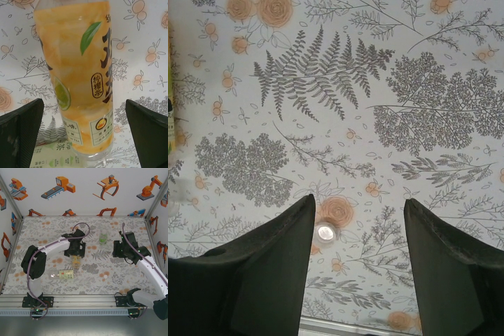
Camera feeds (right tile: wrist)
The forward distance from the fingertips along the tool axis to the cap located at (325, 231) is 2.9 in.
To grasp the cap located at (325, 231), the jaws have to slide left.
